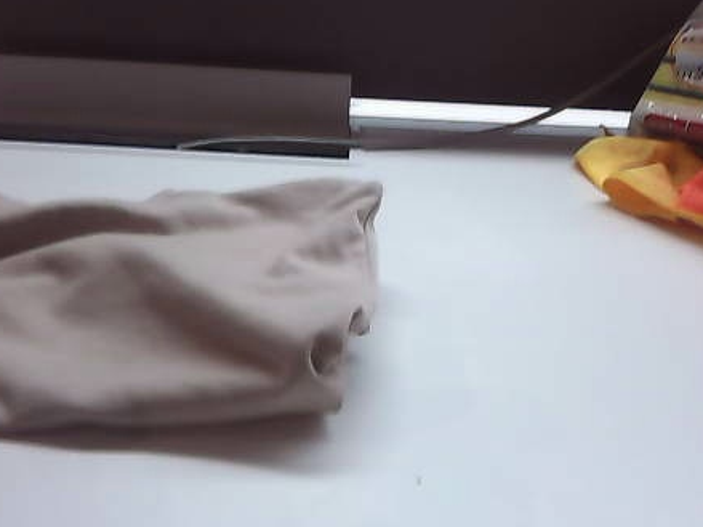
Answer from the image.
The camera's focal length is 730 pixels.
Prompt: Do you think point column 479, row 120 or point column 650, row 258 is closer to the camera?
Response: point column 650, row 258

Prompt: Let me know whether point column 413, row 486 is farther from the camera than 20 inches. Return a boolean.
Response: false

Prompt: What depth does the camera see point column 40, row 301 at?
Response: approximately 15.8 inches

